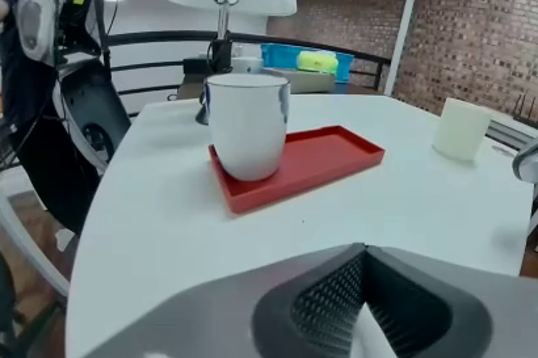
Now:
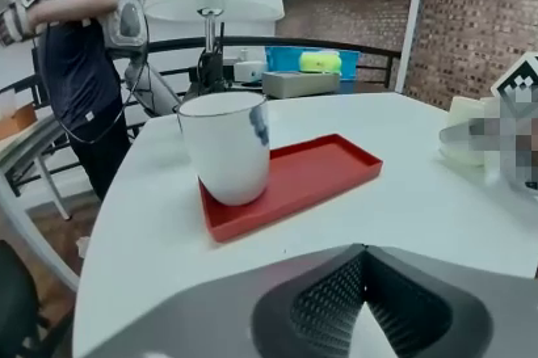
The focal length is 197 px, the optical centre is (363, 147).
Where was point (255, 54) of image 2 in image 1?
[249, 50]
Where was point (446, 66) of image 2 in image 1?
[434, 75]
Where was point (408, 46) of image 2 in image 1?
[398, 54]
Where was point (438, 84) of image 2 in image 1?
[426, 92]
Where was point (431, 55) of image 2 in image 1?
[419, 64]
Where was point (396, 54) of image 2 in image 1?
[386, 61]
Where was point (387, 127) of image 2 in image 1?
[383, 125]
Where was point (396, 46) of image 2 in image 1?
[387, 53]
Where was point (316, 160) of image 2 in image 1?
[322, 148]
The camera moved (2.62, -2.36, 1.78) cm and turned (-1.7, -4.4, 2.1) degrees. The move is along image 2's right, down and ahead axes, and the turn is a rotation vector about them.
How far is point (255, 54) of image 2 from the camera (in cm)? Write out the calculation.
In image 1: (249, 50)
Lens distortion: too large to triangulate
Estimated depth ≈ 99.9 cm
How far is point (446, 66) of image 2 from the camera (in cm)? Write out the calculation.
In image 1: (434, 75)
Lens distortion: too large to triangulate
Estimated depth ≈ 206.5 cm
